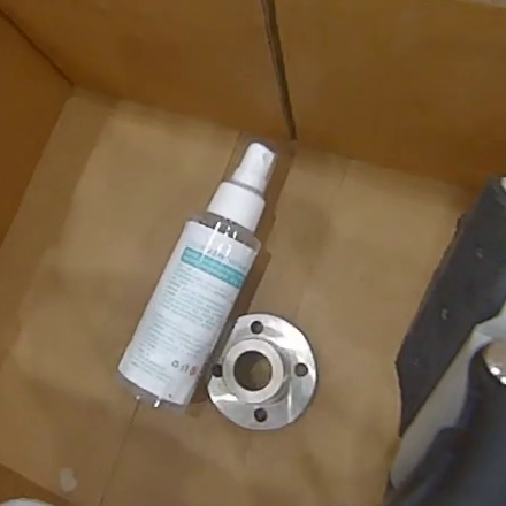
Considering only width, is the small white spray bottle at (214,253) narrow enough to pass between fingers opened to 5 cm? Answer yes or no. Answer: yes
At a 3 cm opening, is the round metal flange at (266,372) too wide for the gripper fingers? Answer yes or no. Answer: yes
In screen terms, is the small white spray bottle at (214,253) up or down from the round metal flange at (266,372)? Answer: up
